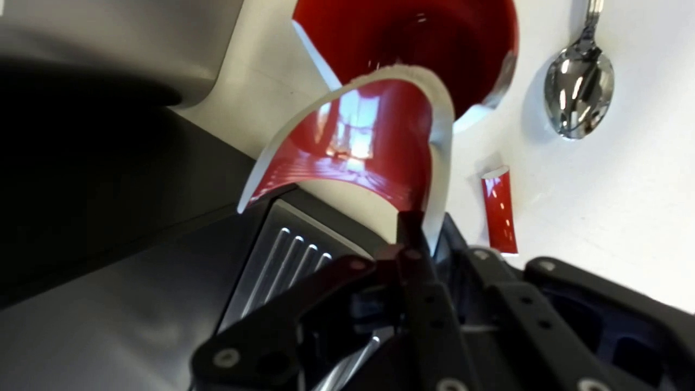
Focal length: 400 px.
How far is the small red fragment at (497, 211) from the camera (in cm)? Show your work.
True span ≈ 1.6 cm
Edge pixels: (486, 213), (512, 210)
Span in the image = √((512 - 486)² + (213 - 210)²) = 26 px
Distance from the camera = focal length · true span / span in the image = 400 · 1.6 / 26 = 24.6 cm
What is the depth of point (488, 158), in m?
0.26
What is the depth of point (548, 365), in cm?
7.4
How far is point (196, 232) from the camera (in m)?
0.19
